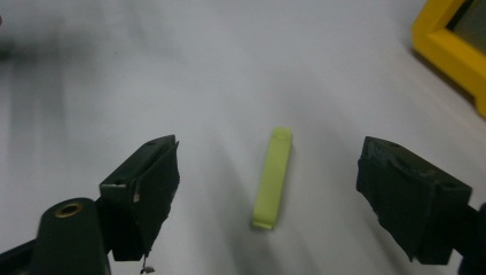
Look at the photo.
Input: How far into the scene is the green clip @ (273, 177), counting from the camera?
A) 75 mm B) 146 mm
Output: B)
